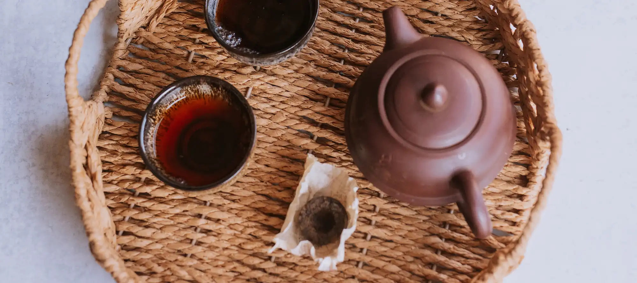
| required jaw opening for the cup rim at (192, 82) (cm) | 7 |
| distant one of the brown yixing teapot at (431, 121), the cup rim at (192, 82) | cup rim |
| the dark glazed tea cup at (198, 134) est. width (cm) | 7 |
